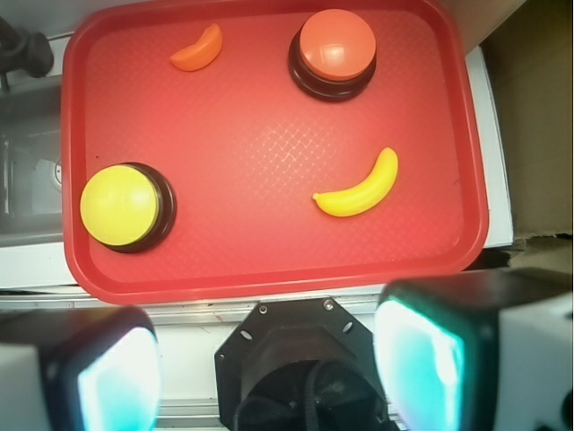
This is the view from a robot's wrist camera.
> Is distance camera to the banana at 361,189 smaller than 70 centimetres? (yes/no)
Yes.
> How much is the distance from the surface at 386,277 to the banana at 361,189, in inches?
3.4 inches.
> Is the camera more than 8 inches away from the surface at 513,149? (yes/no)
Yes.
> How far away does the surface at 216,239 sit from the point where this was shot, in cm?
29.2 centimetres.
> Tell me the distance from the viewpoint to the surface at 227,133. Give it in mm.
299 millimetres.
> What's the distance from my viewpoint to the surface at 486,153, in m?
0.299 metres.
